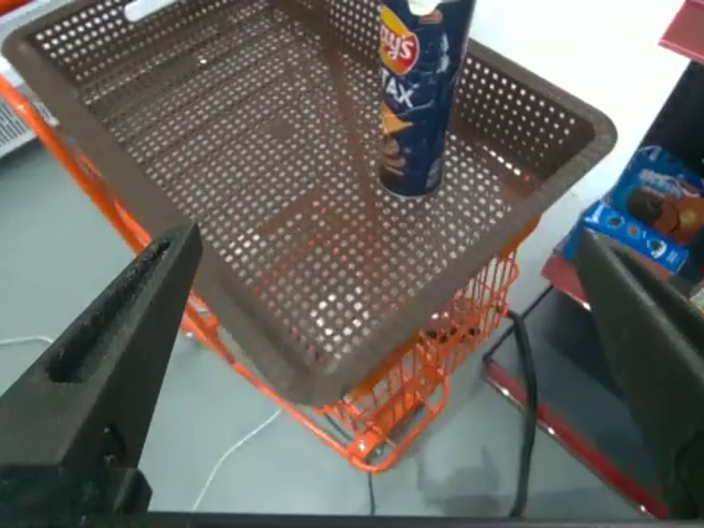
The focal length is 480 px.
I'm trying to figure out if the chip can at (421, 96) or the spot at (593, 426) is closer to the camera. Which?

the chip can at (421, 96)

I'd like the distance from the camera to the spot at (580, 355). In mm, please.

1130 millimetres

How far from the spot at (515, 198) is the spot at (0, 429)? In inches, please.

18.3 inches

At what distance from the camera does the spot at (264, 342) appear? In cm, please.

33.6 centimetres

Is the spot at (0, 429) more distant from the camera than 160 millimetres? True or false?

false

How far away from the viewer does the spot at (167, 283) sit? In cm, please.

10.4 centimetres

